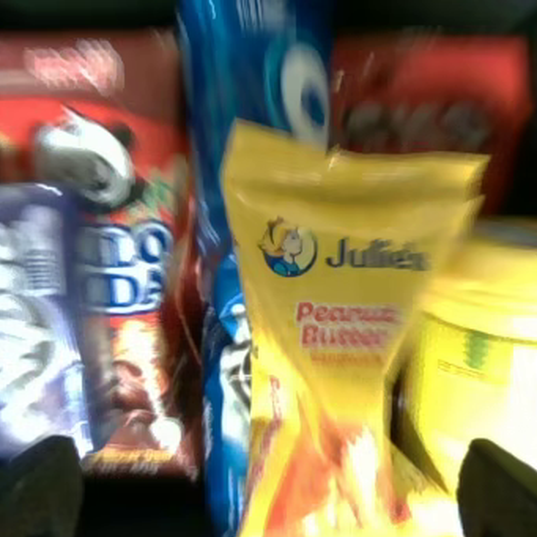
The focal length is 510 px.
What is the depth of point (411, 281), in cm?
12.1
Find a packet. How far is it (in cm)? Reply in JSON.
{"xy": [347, 221], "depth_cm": 12.1}
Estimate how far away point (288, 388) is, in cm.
13.0
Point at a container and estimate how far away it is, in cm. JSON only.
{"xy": [533, 301], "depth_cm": 12.4}
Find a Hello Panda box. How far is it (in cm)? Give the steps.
Pixel: (81, 107)
Opposite edges: (72, 33), (113, 474)
Size in pixels = sqrt((113 - 72)^2 + (474 - 33)^2) = 443 px
Real size ≈ 13.7 cm
Distance = focal length * real size / size in pixels = 510 * 13.7 / 443 = 15.8 cm
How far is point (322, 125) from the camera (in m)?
0.14
